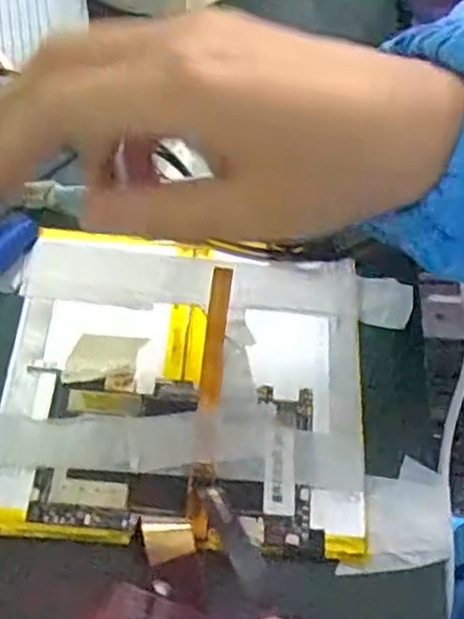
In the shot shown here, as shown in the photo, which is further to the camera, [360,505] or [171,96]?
[360,505]

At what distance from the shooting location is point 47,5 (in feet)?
1.250

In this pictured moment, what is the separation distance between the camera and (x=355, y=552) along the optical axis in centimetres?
23.8

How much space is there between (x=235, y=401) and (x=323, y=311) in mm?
52

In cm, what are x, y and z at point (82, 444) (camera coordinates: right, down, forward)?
(-5.2, 4.7, 25.1)

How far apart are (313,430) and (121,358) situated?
0.245 feet

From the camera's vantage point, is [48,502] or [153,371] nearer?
[48,502]

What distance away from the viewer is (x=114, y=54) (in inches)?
7.75

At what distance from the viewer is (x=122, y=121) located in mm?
198

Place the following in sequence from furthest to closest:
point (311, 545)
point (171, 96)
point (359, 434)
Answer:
point (359, 434), point (311, 545), point (171, 96)

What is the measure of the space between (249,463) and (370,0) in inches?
19.80

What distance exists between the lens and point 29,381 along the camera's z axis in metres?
0.266

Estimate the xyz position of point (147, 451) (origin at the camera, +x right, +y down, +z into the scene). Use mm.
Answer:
(-29, 49, 250)

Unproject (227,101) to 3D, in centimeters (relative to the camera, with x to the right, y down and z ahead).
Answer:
(-0.1, -5.3, 19.3)

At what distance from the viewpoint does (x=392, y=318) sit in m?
0.288

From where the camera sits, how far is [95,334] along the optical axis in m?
0.278

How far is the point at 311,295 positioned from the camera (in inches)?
11.44

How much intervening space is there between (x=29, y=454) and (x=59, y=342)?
0.046 metres

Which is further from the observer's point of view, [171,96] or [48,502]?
[48,502]

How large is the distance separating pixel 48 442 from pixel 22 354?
0.039m

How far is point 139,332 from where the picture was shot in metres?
0.280

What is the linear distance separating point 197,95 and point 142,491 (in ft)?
0.418

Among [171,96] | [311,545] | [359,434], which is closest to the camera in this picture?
[171,96]
